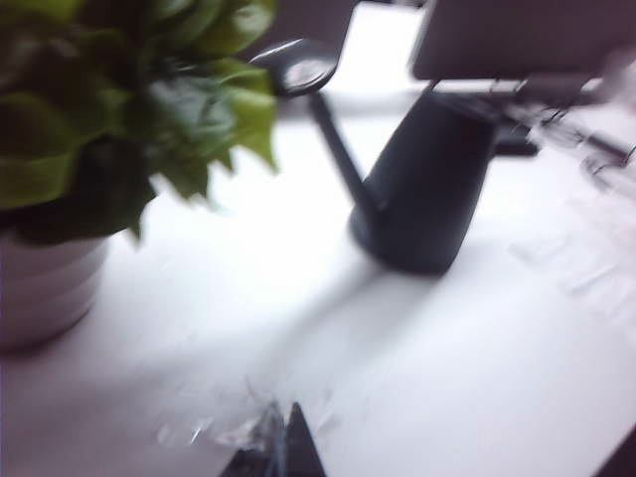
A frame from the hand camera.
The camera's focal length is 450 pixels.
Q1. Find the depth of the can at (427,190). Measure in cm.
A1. 44.3 centimeters

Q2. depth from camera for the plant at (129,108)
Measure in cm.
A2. 19.2 centimeters

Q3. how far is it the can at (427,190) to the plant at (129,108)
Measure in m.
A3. 0.311 meters

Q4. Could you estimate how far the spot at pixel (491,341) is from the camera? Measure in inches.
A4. 17.5 inches

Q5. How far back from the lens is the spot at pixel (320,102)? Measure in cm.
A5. 31.6 centimeters

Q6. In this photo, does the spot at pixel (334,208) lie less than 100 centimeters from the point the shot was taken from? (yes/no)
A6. yes

